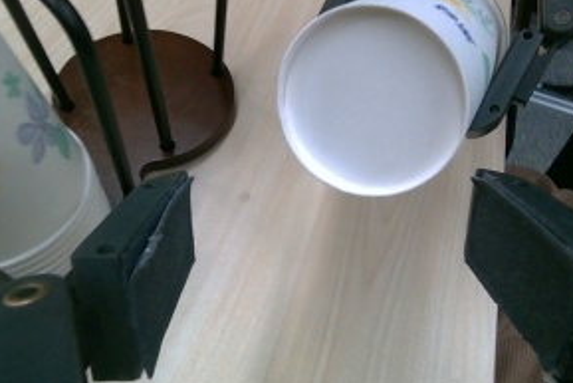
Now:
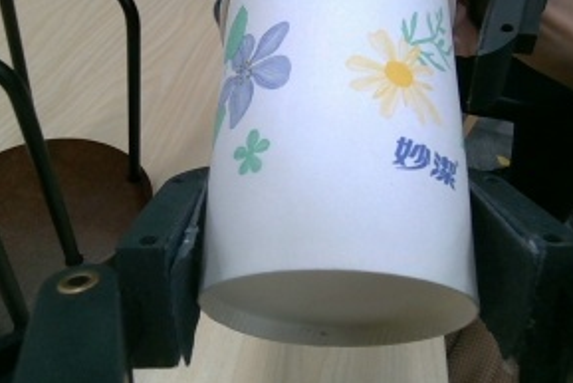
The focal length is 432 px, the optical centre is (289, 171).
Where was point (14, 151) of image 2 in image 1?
[108, 40]
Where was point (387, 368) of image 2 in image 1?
[443, 266]
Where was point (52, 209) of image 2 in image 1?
[153, 98]
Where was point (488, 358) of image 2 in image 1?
hidden
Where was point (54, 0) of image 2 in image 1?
out of view
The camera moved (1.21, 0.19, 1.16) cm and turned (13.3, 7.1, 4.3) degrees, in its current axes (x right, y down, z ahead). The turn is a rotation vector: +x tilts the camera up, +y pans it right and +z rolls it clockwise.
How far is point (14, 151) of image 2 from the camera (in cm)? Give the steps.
Same point in image 1: (108, 40)
Lens distortion: small
Corrected for the turn = (108, 40) rotated by (-13.3, -7.1, -4.3) degrees = (44, 155)
Disparity in x = 44 − 14 = 30 px
Pixels from centre = 44 − 289 = -245 px
Depth = (focal length × move right − pixels from centre × move ahead) / disparity = (432 × 1.21 − (-245) × 1.16) / 30 = (522.72 − (-284.2)) / 30 = 806.92 / 30 = 26.9 cm
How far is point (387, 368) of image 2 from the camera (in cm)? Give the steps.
Same point in image 1: (443, 266)
Lens distortion: small
Corrected for the turn = (443, 266) rotated by (-13.3, -7.1, -4.3) degrees = (405, 362)
Disparity in x = 405 − 387 = 18 px
Pixels from centre = 405 − 289 = 116 px
Depth = (focal length × move right − pixels from centre × move ahead) / disparity = (432 × 1.21 − 116 × 1.16) / 18 = (522.72 − 134.56) / 18 = 388.16 / 18 = 21.6 cm
